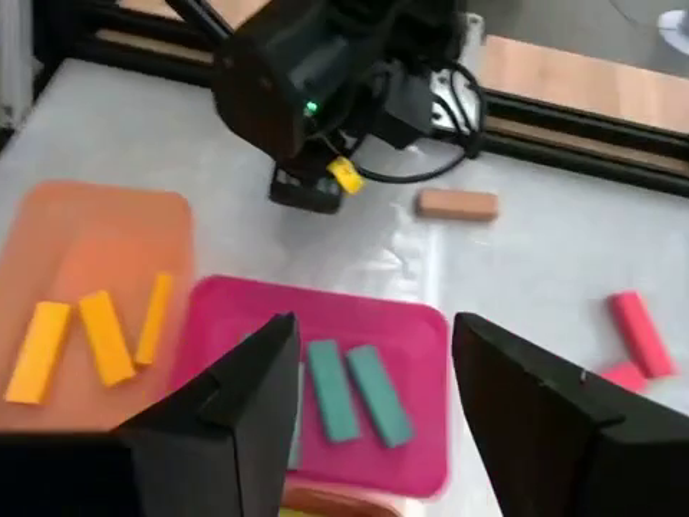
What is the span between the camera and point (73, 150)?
450mm

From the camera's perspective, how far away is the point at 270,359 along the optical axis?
79 mm

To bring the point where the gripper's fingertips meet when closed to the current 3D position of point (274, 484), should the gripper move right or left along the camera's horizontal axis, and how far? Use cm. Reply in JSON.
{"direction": "left", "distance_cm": 1.9}

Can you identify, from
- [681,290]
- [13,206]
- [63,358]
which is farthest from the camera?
[681,290]

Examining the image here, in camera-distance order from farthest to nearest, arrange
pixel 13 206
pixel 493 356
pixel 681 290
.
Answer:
pixel 681 290
pixel 13 206
pixel 493 356

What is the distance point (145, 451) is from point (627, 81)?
766 millimetres

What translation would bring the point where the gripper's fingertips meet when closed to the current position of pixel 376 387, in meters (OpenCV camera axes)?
(0.019, 0.081, 0.255)

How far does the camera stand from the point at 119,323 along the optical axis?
0.372 m

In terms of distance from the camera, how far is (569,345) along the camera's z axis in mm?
420

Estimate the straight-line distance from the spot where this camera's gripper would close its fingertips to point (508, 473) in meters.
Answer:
0.041

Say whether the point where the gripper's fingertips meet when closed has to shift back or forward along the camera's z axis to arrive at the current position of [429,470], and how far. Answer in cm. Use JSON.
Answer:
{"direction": "forward", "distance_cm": 21.0}

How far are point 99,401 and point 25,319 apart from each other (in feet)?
0.304

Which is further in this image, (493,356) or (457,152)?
(457,152)

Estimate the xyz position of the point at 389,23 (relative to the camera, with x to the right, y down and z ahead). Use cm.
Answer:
(2.6, -13.5, 26.8)

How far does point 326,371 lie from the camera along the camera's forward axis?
36.4cm

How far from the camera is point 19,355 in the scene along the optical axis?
346mm

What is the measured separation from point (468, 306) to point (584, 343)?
0.354ft

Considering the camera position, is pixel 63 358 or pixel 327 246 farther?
pixel 327 246

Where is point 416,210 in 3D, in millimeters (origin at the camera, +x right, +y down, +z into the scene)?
(71, -48, 467)

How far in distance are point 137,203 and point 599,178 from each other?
1.564 feet

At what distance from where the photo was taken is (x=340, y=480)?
0.342 meters

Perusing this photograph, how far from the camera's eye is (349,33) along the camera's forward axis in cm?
25.4

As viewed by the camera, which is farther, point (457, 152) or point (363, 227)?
point (457, 152)

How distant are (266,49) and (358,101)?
0.132 meters

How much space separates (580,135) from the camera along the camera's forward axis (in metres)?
0.543

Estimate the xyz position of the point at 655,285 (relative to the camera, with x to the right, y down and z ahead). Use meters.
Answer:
(0.302, 0.026, 0.462)

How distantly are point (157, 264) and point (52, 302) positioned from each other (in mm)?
86
